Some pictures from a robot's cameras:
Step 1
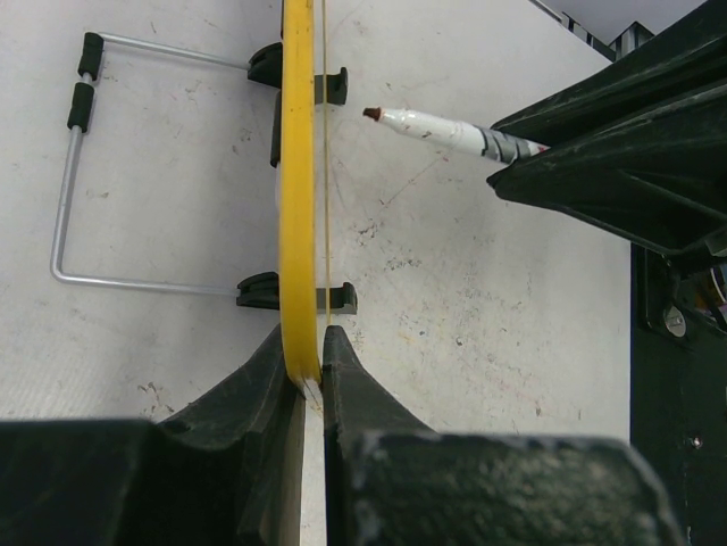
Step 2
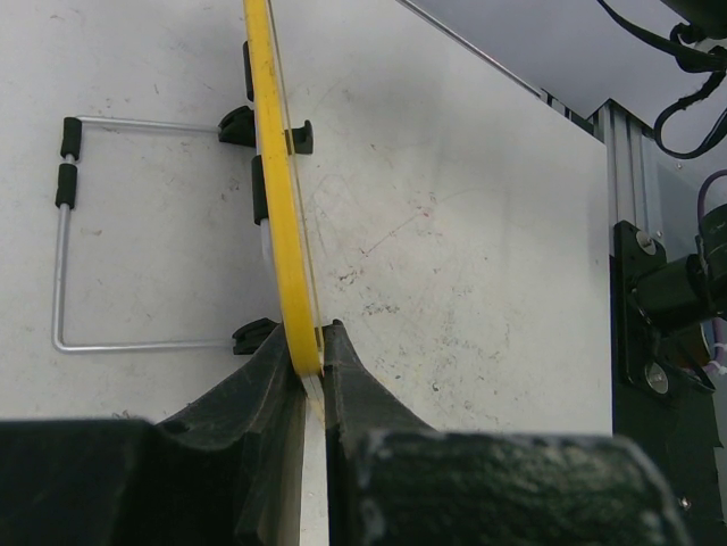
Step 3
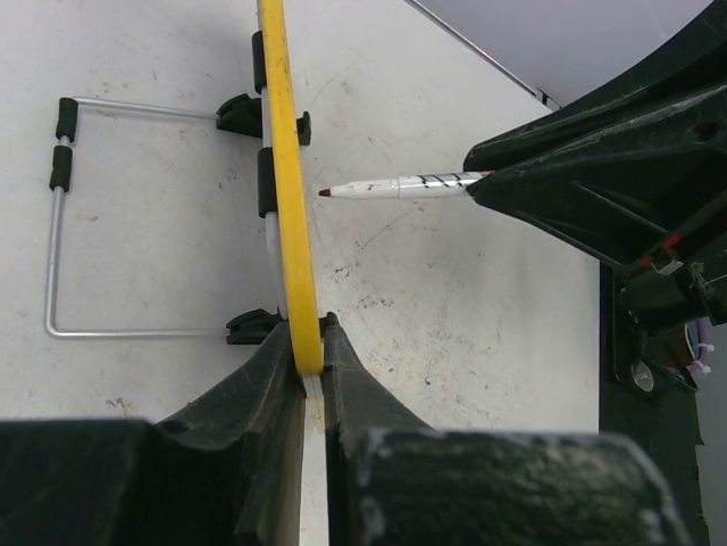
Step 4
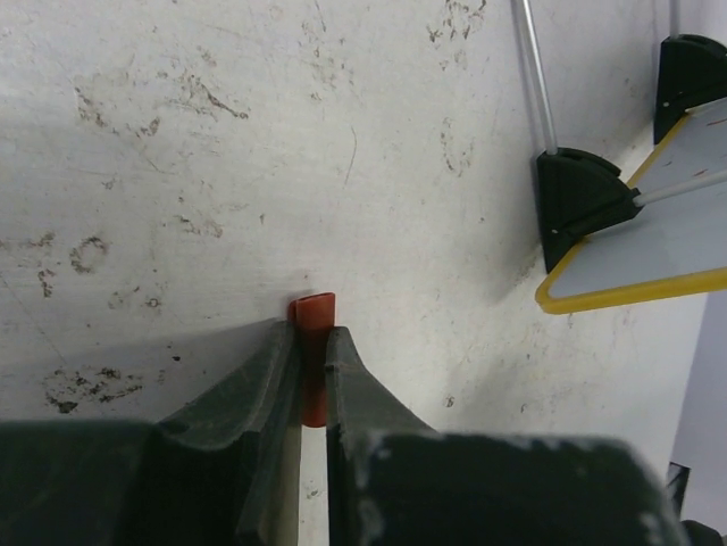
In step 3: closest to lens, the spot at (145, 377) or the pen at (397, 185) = pen at (397, 185)
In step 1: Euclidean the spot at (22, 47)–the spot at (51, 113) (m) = 0.04
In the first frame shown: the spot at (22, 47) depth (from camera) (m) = 0.27
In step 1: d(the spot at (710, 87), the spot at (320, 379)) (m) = 0.14
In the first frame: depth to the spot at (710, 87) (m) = 0.15
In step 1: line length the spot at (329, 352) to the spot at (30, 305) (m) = 0.19
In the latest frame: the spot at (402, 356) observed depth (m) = 0.20
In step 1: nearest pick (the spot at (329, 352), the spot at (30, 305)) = spot at (329, 352)
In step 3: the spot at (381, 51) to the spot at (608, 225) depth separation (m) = 0.27
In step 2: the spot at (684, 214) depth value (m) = 0.65
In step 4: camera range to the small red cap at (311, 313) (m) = 0.15
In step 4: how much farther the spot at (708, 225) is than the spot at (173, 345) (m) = 0.06
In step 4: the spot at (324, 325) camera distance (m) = 0.15
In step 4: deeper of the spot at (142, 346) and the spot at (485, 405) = spot at (485, 405)
